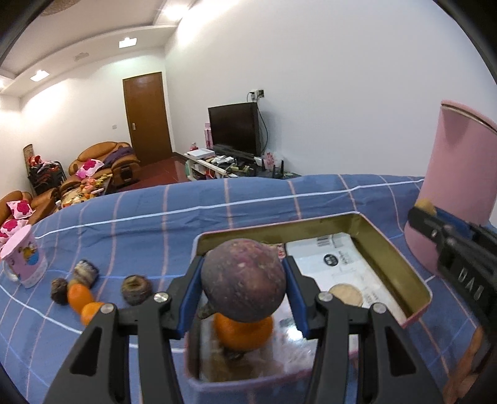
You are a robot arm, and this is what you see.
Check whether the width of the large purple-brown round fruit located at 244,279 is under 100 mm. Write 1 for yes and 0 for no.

1

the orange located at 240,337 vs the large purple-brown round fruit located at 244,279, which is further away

the orange

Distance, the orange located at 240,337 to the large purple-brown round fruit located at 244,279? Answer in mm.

63 mm

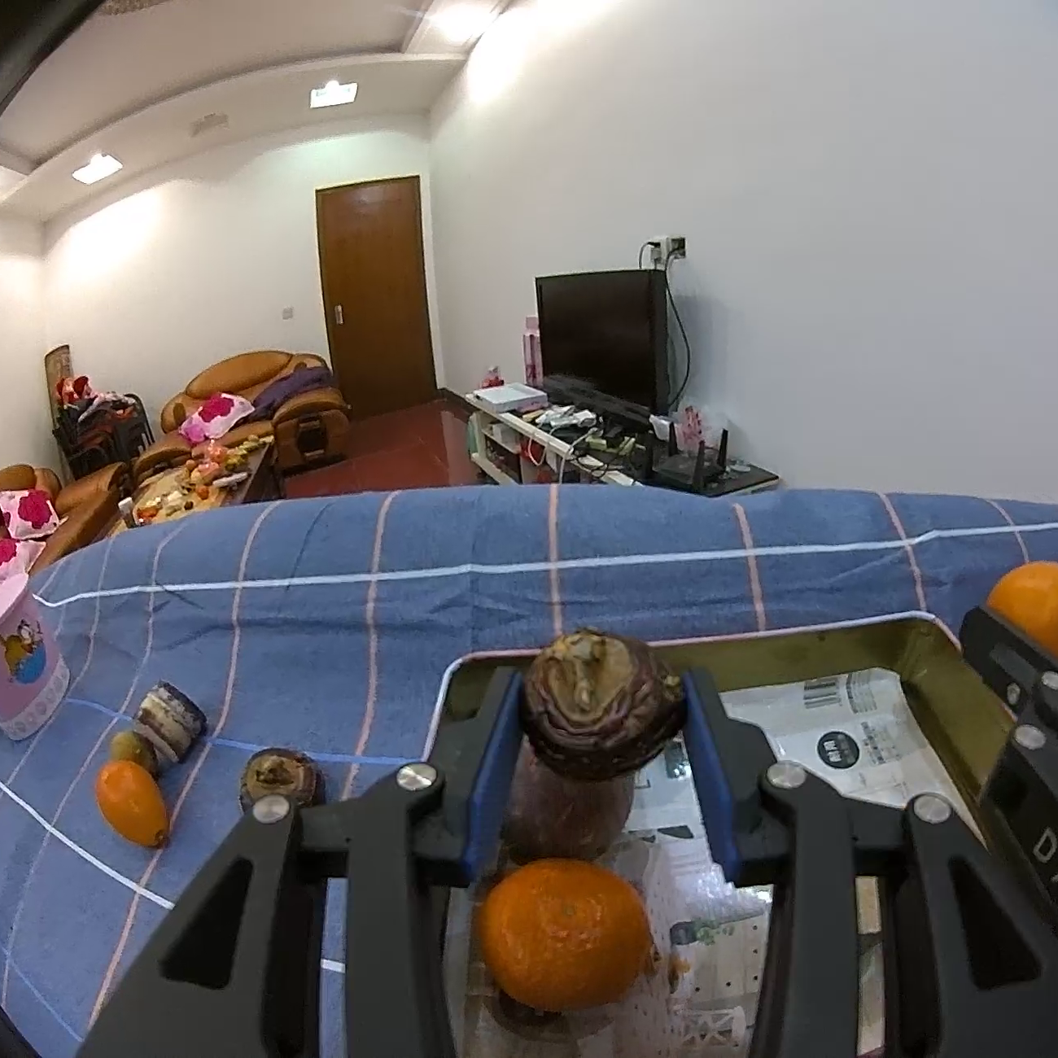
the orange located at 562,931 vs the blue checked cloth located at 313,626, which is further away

the blue checked cloth

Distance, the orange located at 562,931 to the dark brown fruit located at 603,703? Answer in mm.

62 mm

